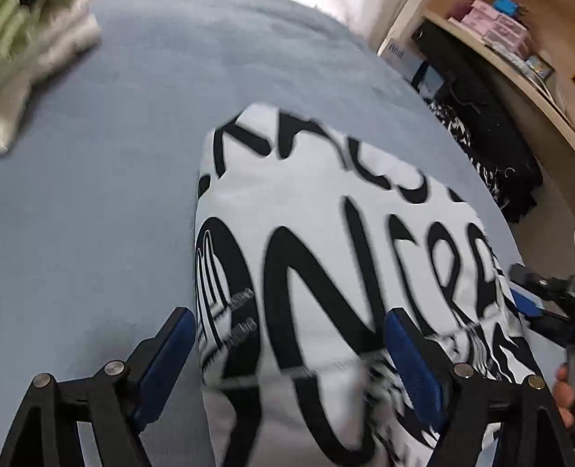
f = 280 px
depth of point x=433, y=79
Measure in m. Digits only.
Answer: 0.847
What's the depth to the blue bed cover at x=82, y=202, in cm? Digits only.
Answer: 16.9
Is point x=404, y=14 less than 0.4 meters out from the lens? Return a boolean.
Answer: false
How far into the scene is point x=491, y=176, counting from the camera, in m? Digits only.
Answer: 0.697
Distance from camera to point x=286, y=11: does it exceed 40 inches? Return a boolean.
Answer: false
